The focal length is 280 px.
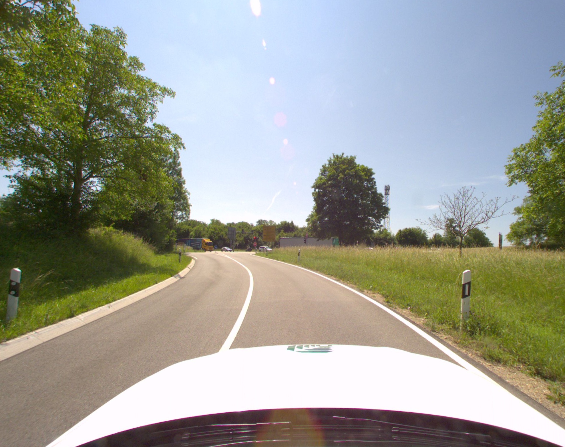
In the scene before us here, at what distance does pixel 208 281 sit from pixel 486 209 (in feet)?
54.9

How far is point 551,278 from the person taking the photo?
6.12 meters

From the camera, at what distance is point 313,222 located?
38294 mm

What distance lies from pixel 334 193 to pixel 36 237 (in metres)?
32.1

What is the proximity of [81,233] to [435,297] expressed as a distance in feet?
56.9

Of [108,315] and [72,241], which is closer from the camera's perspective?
[108,315]

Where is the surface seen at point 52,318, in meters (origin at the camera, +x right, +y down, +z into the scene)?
(-4.31, 1.78, 5.54)

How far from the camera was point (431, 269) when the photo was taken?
1026 centimetres

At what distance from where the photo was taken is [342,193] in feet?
137

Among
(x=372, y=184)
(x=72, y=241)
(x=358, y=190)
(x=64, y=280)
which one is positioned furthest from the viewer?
(x=372, y=184)

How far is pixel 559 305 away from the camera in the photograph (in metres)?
5.29

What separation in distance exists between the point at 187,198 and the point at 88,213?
32540 mm

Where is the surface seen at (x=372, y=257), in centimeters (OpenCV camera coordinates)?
(533, 201, 1581)

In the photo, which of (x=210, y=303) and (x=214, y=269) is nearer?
(x=210, y=303)

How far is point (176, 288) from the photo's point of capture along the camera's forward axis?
9904 millimetres

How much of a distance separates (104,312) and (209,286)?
3.69 m

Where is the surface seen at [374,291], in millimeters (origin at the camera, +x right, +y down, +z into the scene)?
(2883, 2085, 8271)

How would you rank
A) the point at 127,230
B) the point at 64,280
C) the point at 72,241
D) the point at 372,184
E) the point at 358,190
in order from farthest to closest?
the point at 372,184, the point at 358,190, the point at 127,230, the point at 72,241, the point at 64,280

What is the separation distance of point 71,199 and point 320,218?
2796 cm

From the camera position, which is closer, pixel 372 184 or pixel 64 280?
pixel 64 280

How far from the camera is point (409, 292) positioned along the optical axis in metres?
7.56

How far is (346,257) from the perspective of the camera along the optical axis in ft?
61.4

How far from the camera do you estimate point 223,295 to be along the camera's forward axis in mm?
8220
